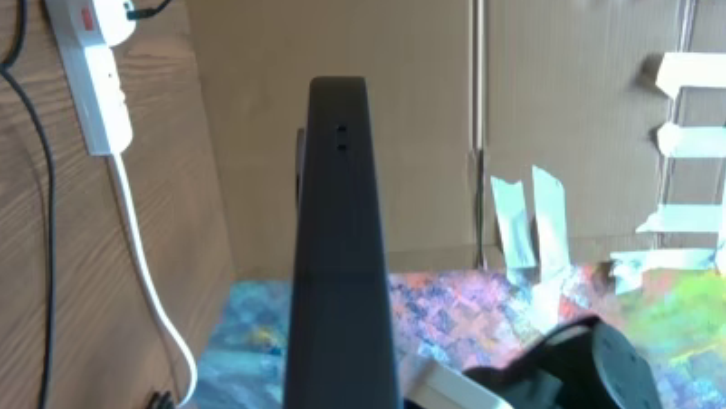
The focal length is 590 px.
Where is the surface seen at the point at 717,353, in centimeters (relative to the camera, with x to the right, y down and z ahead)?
(68.1, 28.8, 112.3)

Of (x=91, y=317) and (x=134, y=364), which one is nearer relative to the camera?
(x=91, y=317)

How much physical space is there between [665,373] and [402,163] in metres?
0.678

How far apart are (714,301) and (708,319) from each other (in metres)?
0.039

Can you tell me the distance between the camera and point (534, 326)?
1.104 m

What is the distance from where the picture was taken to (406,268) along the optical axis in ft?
3.438

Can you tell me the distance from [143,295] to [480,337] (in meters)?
0.671

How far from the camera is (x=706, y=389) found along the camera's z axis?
1153mm

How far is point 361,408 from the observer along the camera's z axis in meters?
0.071

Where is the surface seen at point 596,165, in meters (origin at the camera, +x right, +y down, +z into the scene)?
(0.382, -0.062, 0.979)

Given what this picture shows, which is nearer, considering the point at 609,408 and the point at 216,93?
the point at 609,408

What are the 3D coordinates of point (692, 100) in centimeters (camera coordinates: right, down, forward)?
(51.3, -16.1, 93.9)

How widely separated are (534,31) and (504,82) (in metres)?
0.084

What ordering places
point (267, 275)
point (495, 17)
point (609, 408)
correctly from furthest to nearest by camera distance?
point (267, 275)
point (495, 17)
point (609, 408)

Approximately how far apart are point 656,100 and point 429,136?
0.355 m

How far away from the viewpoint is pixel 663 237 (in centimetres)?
102.6

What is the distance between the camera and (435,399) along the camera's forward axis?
238 mm

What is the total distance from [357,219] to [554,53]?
2.959ft

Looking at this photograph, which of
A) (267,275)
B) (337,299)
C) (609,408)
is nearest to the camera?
(337,299)

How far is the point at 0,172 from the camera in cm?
43.0

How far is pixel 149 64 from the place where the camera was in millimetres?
737

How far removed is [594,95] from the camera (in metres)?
0.940

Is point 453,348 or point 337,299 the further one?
point 453,348
